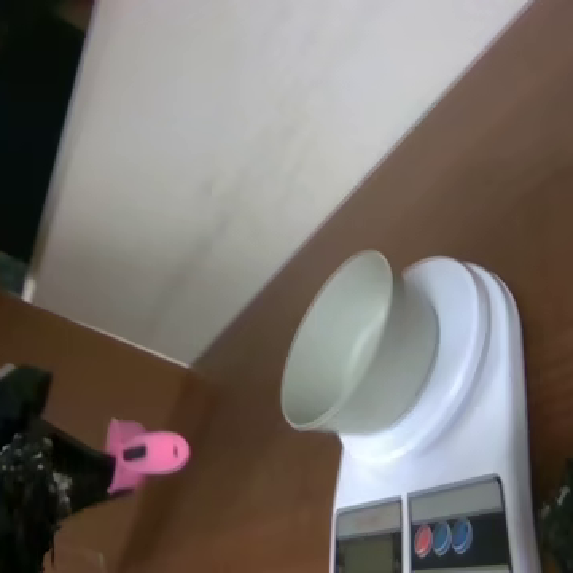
Lateral offset, tool tip to the smooth white plastic scale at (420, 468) in centimeters? Return JSON. Positive means right.

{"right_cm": 6.2}

If we only count the gripper's forward direction, how far is the smooth white plastic scale from the fingertips in centimeters? Return JSON.

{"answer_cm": 15.0}

